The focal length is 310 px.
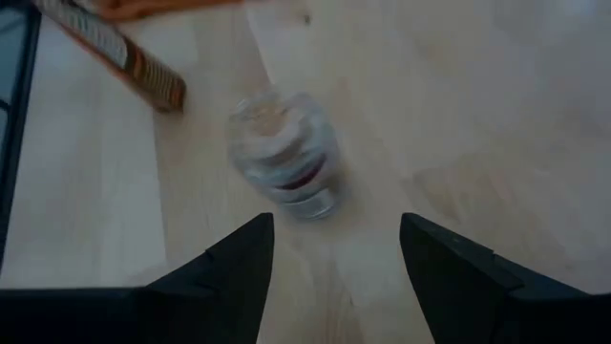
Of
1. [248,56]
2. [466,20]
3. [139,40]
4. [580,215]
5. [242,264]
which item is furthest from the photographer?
[139,40]

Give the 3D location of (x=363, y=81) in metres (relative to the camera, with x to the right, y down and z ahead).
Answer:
(0.033, -0.055, 0.185)

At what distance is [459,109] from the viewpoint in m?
0.161

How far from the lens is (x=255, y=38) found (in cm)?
21.5

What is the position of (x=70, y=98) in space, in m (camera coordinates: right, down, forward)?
(-0.207, -0.064, 0.266)

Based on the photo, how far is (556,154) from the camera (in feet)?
0.456

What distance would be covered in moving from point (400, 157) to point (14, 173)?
0.292 m

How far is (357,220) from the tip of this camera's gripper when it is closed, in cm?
4.4

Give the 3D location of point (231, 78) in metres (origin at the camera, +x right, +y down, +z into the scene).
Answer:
(-0.051, -0.063, 0.206)

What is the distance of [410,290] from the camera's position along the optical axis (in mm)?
132

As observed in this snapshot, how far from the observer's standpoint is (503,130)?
0.493 ft

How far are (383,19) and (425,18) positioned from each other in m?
0.026

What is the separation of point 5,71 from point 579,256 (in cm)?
48.0

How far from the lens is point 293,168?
124mm

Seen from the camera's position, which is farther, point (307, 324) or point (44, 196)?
point (44, 196)

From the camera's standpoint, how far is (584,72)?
151 millimetres

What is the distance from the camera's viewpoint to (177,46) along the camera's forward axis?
0.235 metres

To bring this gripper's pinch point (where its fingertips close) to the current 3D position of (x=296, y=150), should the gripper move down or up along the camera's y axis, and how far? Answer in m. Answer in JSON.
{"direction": "up", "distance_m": 0.027}

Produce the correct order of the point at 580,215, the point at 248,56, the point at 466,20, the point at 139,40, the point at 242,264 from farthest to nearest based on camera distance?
1. the point at 139,40
2. the point at 248,56
3. the point at 466,20
4. the point at 580,215
5. the point at 242,264

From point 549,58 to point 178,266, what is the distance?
0.225m

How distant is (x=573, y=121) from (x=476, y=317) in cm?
13.0

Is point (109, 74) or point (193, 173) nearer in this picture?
point (193, 173)

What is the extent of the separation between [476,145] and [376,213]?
0.059m

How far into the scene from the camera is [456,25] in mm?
183

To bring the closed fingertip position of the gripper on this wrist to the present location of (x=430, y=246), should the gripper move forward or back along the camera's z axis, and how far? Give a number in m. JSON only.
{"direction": "back", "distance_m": 0.026}

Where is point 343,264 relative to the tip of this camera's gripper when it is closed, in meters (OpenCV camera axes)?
(0.006, 0.024, 0.036)

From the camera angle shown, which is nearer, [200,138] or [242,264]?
[242,264]
